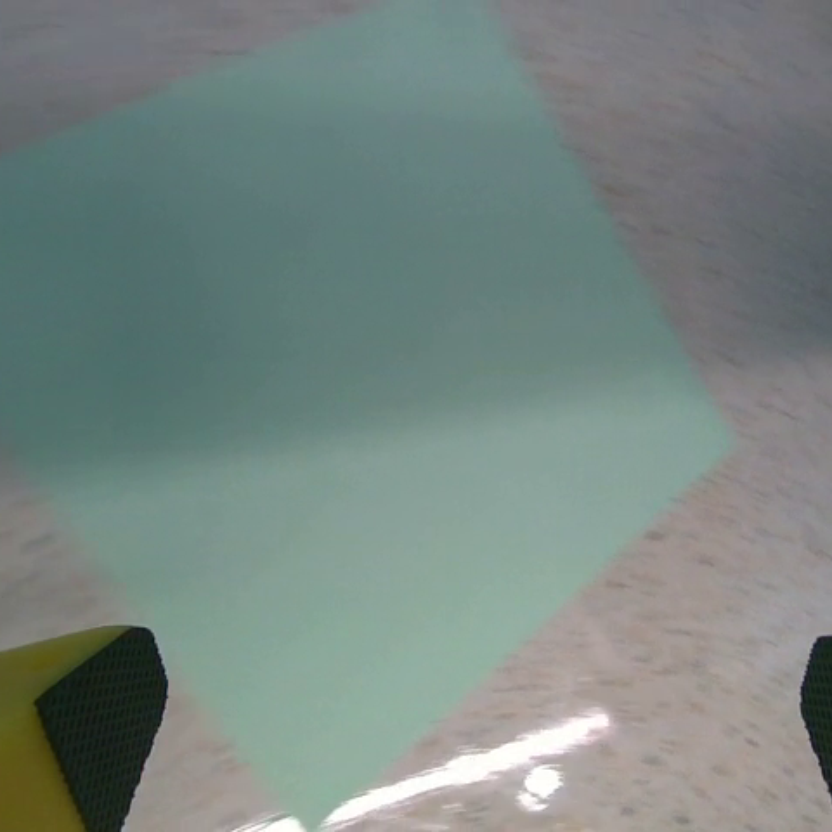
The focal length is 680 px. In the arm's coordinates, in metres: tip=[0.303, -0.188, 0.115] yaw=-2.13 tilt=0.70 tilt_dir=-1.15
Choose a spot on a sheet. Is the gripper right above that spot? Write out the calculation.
Sheet: pixel (319, 399)
Spot straight below the gripper: (324, 570)
Error right in the image ≈ -0.003 m
Error up in the image ≈ 0.048 m
Image right, in the arm's axes = (cos(yaw), sin(yaw)) = (cos(-2.13), sin(-2.13)) = (-0.531, -0.848)
Image up, in the arm's axes = (-sin(yaw), cos(yaw)) = (0.848, -0.531)
Move = error right · image right + error up · image up = -0.003 · (-0.531, -0.848) + 0.048 · (0.848, -0.531) = (0.042, -0.023) m
Goal = tip + move = (0.303, -0.188) + (0.042, -0.023) = (0.345, -0.211) m
Length of the move = √(0.042² + (-0.023)²) = 0.048 m
Lined up (within 0.02 m)? 0.048 ≥ 0.02, so no
